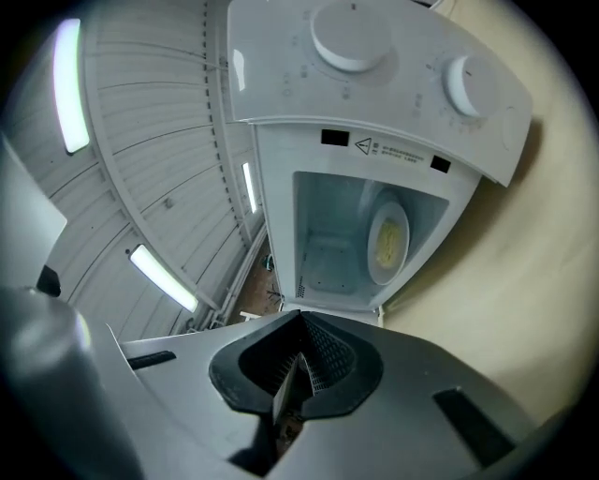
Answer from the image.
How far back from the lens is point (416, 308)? I'd estimate 8.8 in.
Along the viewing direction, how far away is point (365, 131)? I'd say 3.8 in.
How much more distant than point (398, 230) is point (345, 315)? Looks like 4.8 in.
